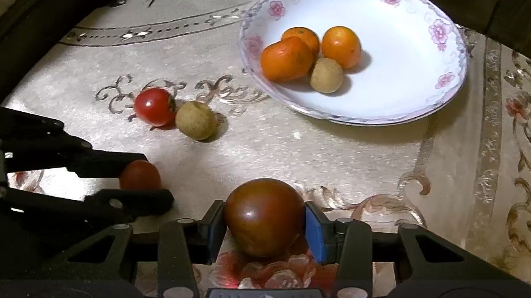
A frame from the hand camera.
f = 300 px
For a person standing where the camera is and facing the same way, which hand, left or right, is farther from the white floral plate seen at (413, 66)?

left

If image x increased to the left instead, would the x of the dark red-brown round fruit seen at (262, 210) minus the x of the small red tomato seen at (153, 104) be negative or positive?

negative

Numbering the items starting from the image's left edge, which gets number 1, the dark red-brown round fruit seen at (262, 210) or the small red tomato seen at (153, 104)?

the small red tomato

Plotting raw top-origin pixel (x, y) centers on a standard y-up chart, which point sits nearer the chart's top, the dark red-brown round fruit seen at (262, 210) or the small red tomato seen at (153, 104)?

the dark red-brown round fruit

